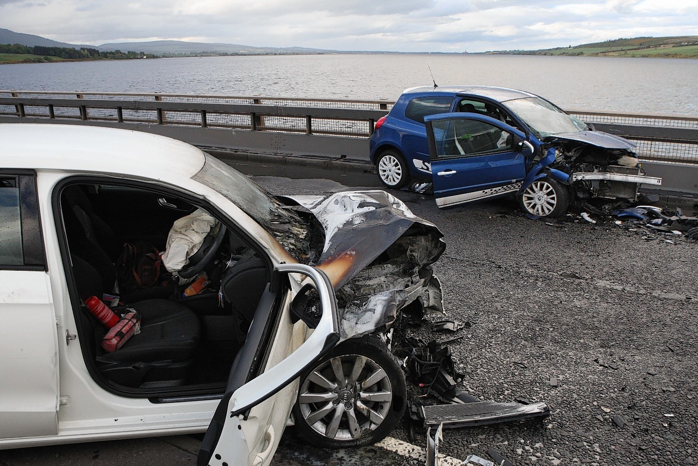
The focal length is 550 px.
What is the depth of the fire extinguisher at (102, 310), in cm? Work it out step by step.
Edge pixels: (87, 298), (115, 325)
Actual size ≈ 23.4 cm
Apparent size = √((115 − 87)² + (325 − 298)²) = 39 px
Depth = focal length × actual size / apparent size = 550 × 23.4 / 39 = 330.0 cm
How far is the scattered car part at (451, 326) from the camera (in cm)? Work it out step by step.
Edge pixels: (432, 325), (471, 326)
Actual size ≈ 33.3 cm
Apparent size = √((471 − 432)² + (326 − 325)²) = 39 px
Depth = focal length × actual size / apparent size = 550 × 33.3 / 39 = 469.6 cm
